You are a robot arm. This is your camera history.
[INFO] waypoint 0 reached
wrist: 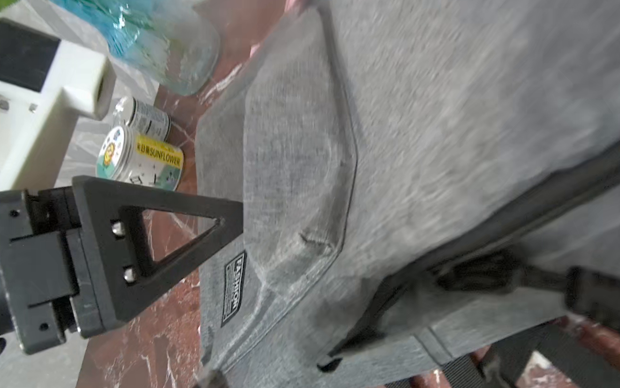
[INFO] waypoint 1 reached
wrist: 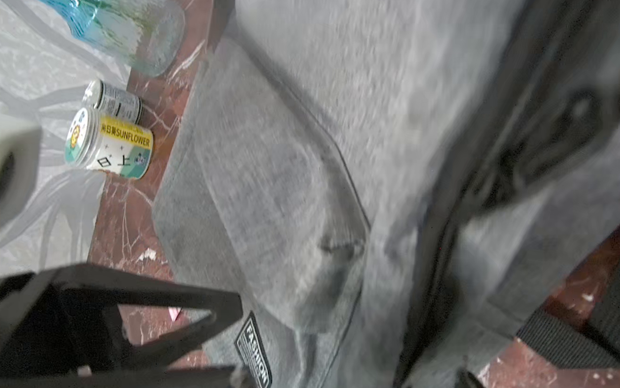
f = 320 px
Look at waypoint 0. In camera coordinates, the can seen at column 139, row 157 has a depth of 0.48m.
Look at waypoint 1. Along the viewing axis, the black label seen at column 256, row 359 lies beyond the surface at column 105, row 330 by 0.04m.
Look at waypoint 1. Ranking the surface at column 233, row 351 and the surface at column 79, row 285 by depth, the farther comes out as the surface at column 233, row 351.
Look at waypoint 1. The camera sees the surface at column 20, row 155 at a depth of 0.12m.
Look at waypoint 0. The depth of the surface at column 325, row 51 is 0.20m.
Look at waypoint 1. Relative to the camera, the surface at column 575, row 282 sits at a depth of 0.16m.
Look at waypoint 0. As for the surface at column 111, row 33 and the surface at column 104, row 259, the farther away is the surface at column 111, row 33.
